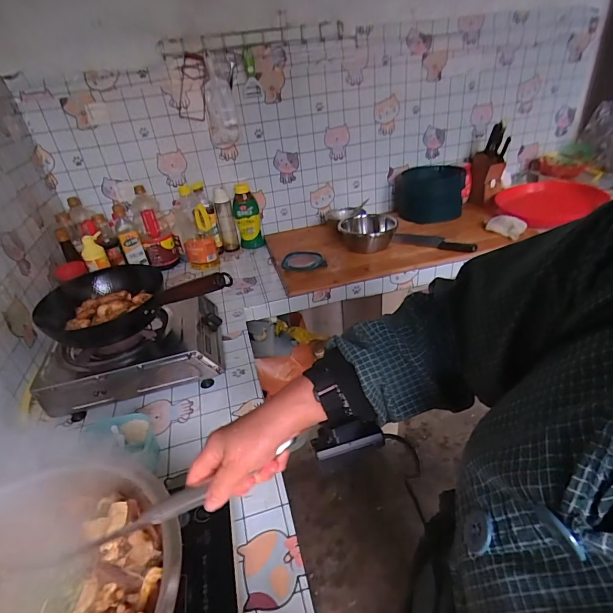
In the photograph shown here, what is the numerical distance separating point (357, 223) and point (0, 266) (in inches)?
39.34

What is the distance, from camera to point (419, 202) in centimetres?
144.0

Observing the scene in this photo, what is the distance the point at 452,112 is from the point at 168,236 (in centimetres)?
112.6

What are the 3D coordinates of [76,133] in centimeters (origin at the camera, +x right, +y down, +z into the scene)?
(-75.3, -56.7, 124.9)

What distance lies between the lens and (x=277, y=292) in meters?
1.15

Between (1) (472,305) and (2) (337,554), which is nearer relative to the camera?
(1) (472,305)

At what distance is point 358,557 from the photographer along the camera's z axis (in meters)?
1.21

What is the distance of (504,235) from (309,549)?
1203mm

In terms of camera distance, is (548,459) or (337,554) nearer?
(548,459)

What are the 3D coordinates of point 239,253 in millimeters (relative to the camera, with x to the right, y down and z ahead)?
(-252, -197, 1424)

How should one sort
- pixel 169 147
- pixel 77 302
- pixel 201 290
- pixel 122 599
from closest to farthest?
pixel 122 599, pixel 201 290, pixel 77 302, pixel 169 147

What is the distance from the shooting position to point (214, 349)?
2.824ft

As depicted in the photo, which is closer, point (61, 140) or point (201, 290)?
point (201, 290)

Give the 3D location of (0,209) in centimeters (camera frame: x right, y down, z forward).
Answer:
(-75.1, -23.9, 93.4)

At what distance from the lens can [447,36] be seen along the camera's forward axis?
1.32 meters

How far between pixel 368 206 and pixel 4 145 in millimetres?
1177

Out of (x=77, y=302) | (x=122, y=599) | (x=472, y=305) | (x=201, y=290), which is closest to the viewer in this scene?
(x=472, y=305)

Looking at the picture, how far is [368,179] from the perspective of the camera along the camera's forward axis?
149.2 cm

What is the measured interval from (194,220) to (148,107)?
399 millimetres

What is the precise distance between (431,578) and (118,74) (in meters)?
1.53

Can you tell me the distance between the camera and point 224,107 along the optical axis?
4.251ft

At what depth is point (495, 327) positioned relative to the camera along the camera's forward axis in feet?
1.03

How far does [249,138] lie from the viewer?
1.35 meters
